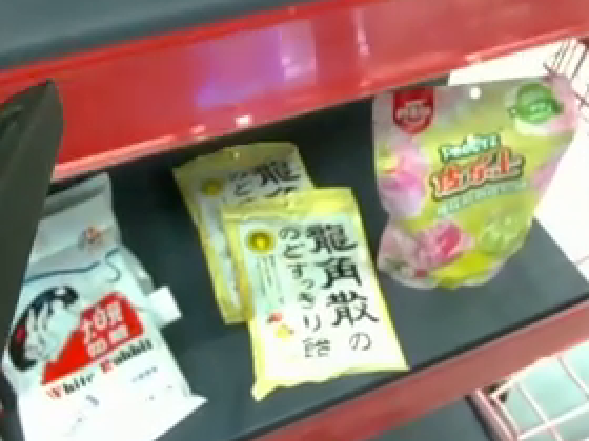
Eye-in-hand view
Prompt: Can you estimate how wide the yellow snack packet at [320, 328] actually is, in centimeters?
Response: Close to 11.4 cm.

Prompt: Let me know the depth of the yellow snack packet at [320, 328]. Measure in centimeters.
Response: Roughly 58.0 cm from the viewpoint.

